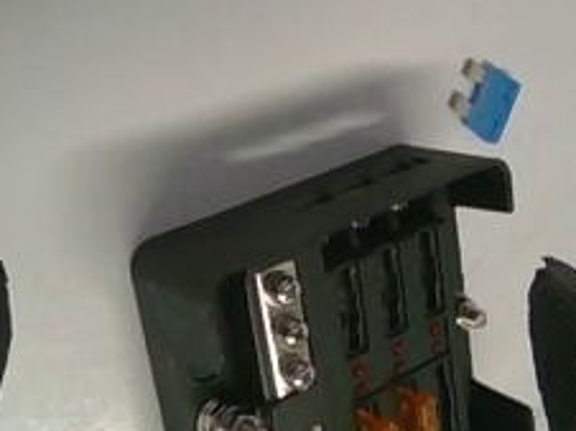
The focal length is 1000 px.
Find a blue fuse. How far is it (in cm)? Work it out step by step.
Location: (485, 110)
Opposite edges: (472, 127), (497, 66)
Apparent size = √((497 - 472)² + (127 - 66)²) = 66 px
Actual size ≈ 1.9 cm
Depth = focal length × actual size / apparent size = 1000 × 1.9 / 66 = 28.8 cm
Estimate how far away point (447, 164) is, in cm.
23.8
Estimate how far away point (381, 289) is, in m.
0.231
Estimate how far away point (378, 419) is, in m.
0.232
